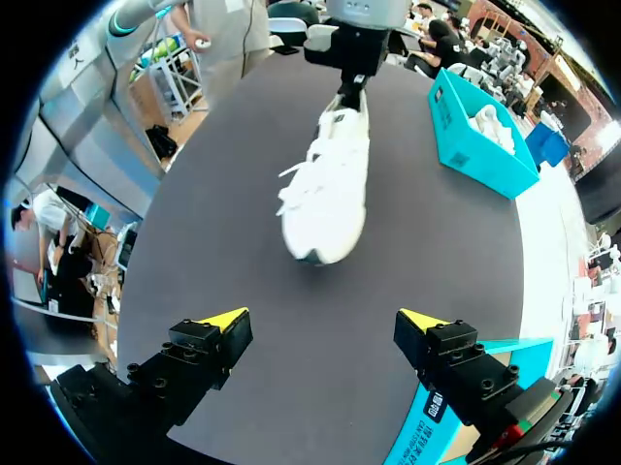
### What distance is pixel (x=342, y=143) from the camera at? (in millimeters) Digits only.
252

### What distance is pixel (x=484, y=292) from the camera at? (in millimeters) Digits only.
337

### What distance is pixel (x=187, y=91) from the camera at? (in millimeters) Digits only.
1297

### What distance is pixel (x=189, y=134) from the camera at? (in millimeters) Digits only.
1346

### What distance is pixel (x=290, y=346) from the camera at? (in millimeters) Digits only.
290

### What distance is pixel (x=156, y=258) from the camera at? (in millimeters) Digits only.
310

